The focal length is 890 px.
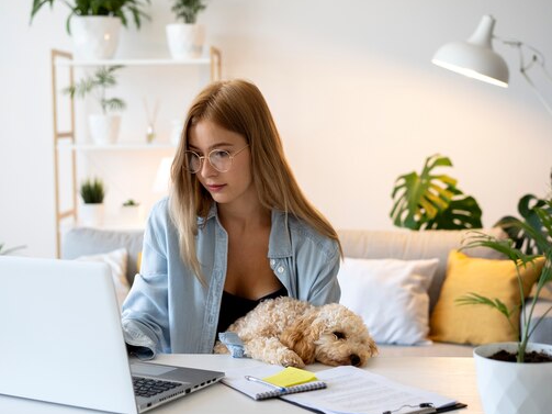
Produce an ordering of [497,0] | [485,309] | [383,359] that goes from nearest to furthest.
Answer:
[383,359]
[485,309]
[497,0]

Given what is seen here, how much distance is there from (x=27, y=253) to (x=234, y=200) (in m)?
2.77

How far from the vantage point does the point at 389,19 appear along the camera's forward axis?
13.9 ft

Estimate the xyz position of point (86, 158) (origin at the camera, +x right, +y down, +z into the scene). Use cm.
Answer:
(-97, -25, 451)

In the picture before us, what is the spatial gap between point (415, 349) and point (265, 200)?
137 centimetres

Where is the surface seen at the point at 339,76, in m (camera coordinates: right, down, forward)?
(0.31, -0.63, 4.29)

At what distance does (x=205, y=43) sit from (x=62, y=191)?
1.07 m

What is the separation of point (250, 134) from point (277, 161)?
0.32 ft

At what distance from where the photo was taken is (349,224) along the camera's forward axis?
14.3 ft

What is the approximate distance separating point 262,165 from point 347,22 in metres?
2.33

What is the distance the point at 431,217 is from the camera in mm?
3844

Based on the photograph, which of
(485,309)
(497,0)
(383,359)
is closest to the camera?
(383,359)

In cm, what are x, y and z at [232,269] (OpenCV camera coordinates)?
(-10, 15, 212)

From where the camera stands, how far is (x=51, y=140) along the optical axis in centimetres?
454

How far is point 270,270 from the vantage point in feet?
6.96

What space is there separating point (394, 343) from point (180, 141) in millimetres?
1613

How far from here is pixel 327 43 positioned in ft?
14.0

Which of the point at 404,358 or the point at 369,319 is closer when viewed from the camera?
the point at 404,358

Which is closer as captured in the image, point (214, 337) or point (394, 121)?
point (214, 337)

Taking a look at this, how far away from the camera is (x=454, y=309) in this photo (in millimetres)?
3383

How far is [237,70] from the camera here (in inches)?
171

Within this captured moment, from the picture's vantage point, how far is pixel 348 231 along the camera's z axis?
12.2 ft

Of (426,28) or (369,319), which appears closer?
(369,319)
